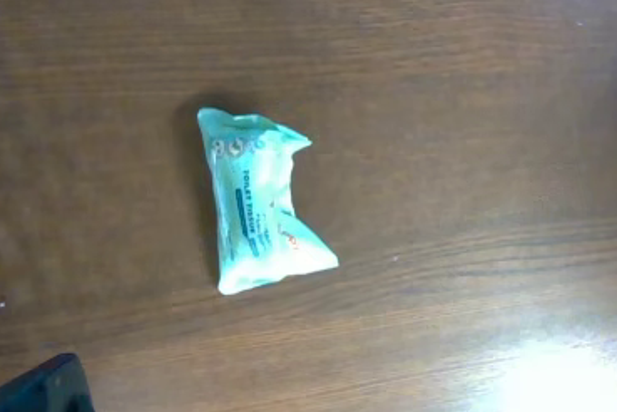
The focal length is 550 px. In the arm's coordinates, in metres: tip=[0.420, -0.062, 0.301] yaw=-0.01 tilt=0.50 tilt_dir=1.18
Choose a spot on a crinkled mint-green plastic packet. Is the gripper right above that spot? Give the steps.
Crinkled mint-green plastic packet: pixel (271, 248)
Going straight down, the gripper lands at: (278, 241)
Gap right in the picture ~ -0.004 m
Gap up in the picture ~ -0.005 m
Picture right, in the arm's axes = (cos(yaw), sin(yaw)) = (cos(-0.01), sin(-0.01)) = (1.000, -0.010)
Picture up, in the arm's axes = (-sin(yaw), cos(yaw)) = (0.010, 1.000)
Move = gap right * picture right + gap up * picture up = -0.004 * (1.000, -0.010) + (-0.005) * (0.010, 1.000) = (-0.004, -0.005) m
New position = tip + move = (0.420, -0.062) + (-0.004, -0.005) = (0.416, -0.067) m
Distance to move = sqrt((-0.004)**2 + (-0.005)**2) = 0.006 m
Lined up (within 0.02 m)? 0.006 < 0.02, so yes
